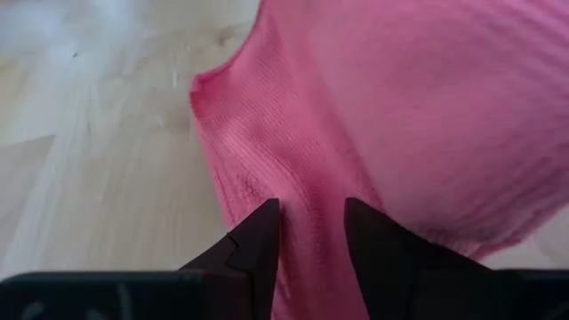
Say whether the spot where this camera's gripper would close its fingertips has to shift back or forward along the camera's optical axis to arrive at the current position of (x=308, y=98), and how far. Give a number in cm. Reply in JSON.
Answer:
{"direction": "forward", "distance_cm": 3.8}

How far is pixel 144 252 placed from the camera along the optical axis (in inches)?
5.27

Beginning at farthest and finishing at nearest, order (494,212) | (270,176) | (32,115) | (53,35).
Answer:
(53,35) > (32,115) > (270,176) > (494,212)

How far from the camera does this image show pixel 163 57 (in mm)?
225

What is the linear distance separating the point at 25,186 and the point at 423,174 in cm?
21.9

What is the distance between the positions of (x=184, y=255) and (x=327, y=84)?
4.22 inches

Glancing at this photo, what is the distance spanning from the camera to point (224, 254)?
0.064 meters

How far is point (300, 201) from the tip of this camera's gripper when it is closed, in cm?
1.0

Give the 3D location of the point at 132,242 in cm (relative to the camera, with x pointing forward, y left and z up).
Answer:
(13.8, 7.5, -3.9)

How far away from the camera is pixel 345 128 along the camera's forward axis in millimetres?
133

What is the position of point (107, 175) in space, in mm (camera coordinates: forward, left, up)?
(166, 104, -8)

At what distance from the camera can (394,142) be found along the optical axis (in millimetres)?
121

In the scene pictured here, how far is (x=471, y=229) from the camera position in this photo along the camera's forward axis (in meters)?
0.103

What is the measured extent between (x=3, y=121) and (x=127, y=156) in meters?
0.124

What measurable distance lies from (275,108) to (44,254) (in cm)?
13.8

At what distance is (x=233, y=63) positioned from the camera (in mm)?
180

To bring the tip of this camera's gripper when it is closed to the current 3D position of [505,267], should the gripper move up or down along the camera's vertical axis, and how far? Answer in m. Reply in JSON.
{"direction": "down", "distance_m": 0.020}

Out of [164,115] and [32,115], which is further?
[32,115]

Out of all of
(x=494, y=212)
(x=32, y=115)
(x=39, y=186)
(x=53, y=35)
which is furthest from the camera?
(x=53, y=35)

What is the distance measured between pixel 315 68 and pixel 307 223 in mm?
84

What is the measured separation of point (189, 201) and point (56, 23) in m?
0.281

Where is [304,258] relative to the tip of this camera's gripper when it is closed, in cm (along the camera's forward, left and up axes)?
(0.0, 0.3, -1.8)

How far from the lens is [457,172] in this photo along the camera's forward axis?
0.354 feet

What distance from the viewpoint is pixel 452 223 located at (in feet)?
0.342

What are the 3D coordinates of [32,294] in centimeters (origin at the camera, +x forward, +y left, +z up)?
(3.5, 3.1, -1.6)

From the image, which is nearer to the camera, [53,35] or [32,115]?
[32,115]

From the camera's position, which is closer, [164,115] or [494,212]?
[494,212]
